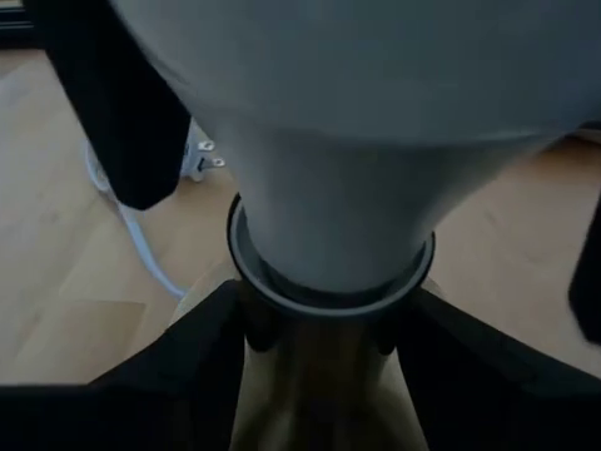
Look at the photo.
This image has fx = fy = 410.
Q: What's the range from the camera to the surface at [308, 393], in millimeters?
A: 96 millimeters.
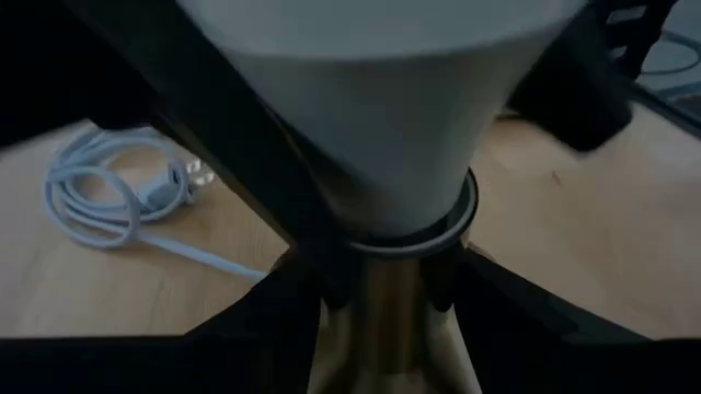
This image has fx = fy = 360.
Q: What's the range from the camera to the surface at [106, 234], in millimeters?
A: 197 millimeters.
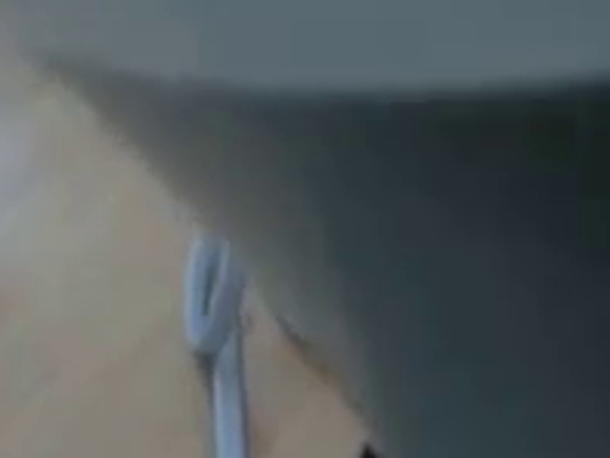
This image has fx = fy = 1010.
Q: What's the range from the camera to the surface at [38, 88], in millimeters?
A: 389 millimeters.
